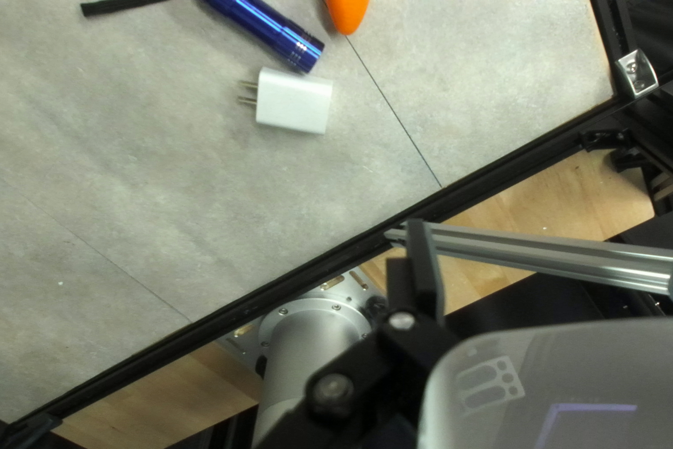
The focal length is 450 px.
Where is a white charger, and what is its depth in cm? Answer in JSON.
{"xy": [293, 95], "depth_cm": 32.2}
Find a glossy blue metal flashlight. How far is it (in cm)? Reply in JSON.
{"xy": [299, 47], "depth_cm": 30.9}
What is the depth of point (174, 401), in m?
0.548
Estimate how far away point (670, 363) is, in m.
0.074
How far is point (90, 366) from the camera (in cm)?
50.3
